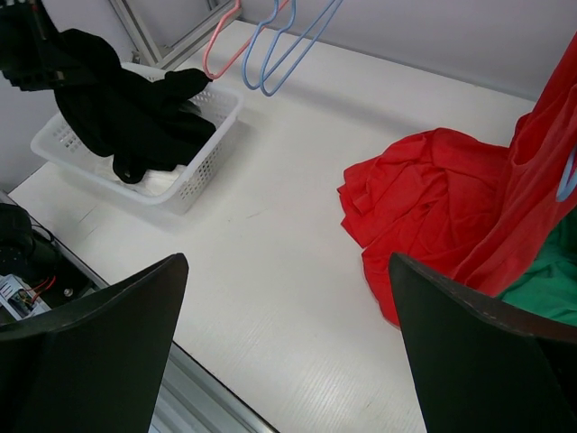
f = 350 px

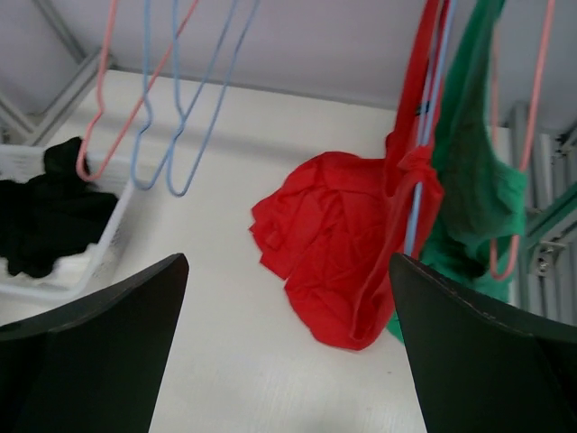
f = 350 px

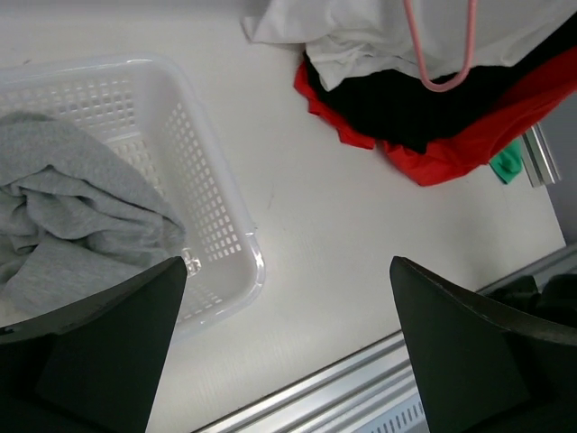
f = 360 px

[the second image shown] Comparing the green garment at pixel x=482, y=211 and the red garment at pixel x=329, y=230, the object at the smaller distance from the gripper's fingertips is the green garment.
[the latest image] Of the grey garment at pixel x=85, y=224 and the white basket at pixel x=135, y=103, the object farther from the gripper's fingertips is the white basket.
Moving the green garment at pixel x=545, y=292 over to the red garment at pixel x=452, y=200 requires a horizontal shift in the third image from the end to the left.
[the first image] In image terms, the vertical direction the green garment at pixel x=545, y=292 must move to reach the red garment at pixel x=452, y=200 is up.
